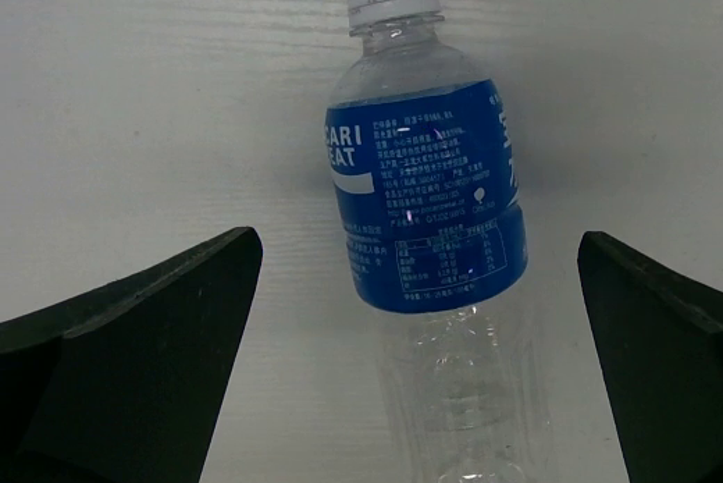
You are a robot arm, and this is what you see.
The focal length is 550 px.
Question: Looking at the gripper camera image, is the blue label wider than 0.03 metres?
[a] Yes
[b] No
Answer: a

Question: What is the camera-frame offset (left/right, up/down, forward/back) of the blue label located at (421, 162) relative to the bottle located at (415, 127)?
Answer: Right 0.002 metres, down 0.010 metres, forward 0.001 metres

